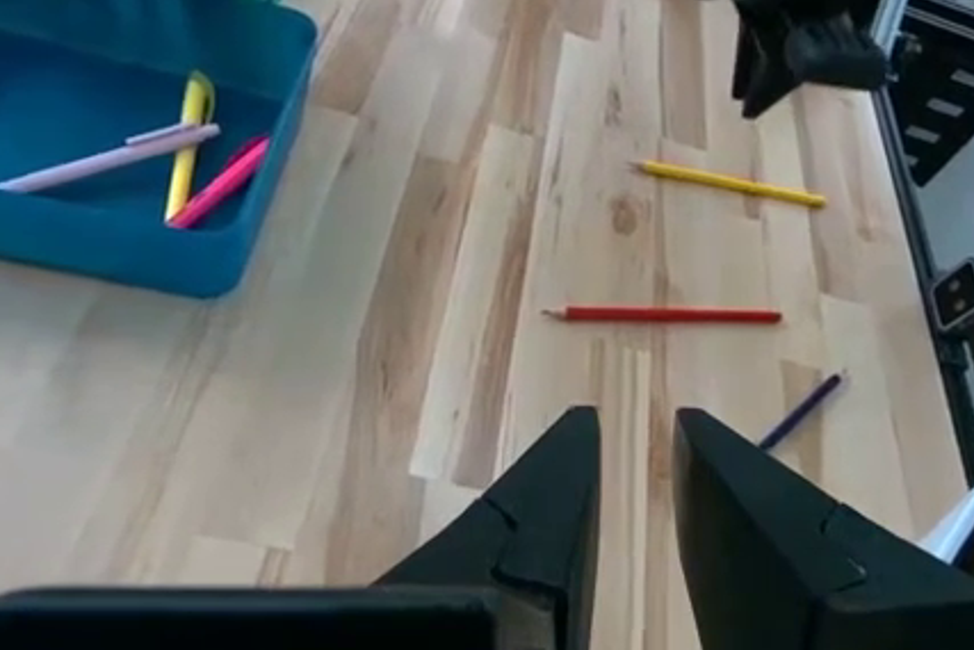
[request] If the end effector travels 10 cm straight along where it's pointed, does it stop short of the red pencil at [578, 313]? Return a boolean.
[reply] true
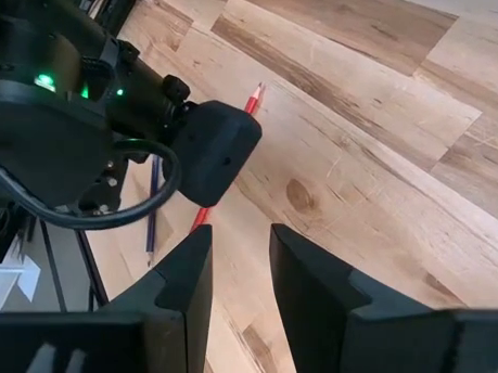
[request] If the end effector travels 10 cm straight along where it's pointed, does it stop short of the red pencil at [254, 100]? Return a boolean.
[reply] true
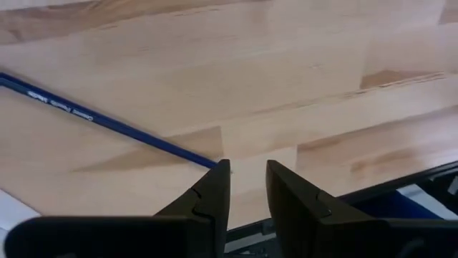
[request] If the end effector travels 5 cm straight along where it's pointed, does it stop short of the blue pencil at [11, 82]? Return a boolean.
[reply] false
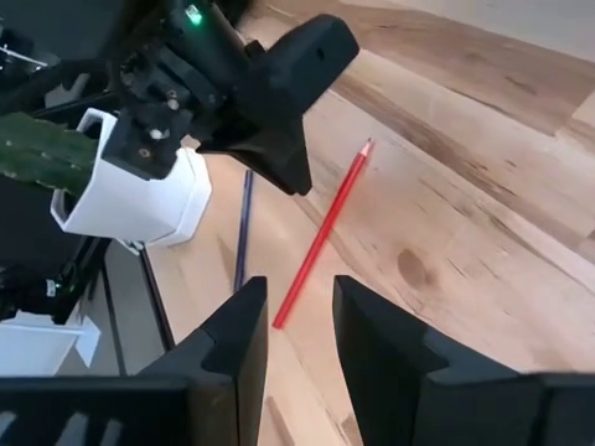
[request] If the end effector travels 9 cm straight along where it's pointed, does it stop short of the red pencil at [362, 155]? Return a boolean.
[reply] true
